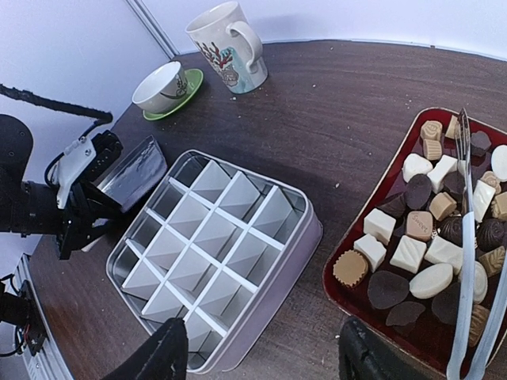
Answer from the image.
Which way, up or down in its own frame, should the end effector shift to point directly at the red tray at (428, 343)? Down.
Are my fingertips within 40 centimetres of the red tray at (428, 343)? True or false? True.
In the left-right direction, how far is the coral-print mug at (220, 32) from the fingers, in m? Left 0.055 metres.
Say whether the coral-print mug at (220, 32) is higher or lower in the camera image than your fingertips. Higher.
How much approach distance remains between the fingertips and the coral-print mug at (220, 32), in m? ~0.328 metres.
